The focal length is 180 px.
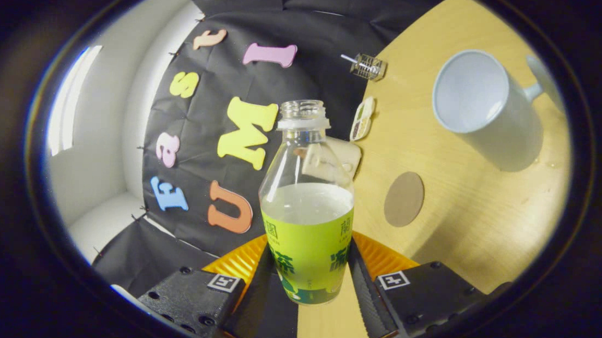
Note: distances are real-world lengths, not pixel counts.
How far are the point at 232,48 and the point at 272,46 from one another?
0.839 feet

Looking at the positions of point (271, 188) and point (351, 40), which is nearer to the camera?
point (271, 188)

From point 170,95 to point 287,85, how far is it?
0.83 meters

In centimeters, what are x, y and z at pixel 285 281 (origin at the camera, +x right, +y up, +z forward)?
(-1.5, -11.1, 12.0)

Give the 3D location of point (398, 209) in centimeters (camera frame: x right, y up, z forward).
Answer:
(17.2, -8.4, 27.0)

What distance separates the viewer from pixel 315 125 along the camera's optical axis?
10.2 centimetres

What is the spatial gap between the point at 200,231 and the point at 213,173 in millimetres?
485

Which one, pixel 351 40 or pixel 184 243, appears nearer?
pixel 351 40

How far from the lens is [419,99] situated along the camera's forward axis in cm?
27.4

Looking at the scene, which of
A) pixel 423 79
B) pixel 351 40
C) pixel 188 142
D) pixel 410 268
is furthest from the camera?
pixel 188 142

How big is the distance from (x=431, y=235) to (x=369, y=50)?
89.3 cm

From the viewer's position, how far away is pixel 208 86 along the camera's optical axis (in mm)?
774

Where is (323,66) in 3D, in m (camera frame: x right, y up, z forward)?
(0.101, 0.539, 0.669)

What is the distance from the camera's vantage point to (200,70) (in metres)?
0.75

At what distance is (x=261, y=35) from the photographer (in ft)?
2.15

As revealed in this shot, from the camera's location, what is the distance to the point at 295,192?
99mm

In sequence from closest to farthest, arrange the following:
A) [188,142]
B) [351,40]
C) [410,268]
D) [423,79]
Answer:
1. [410,268]
2. [423,79]
3. [351,40]
4. [188,142]

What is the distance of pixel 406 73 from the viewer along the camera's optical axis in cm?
34.4

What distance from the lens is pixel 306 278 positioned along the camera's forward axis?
0.11m

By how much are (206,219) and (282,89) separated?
0.96 metres

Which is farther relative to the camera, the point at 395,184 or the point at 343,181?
the point at 395,184

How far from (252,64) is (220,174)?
682 mm

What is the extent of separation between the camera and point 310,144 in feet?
0.34
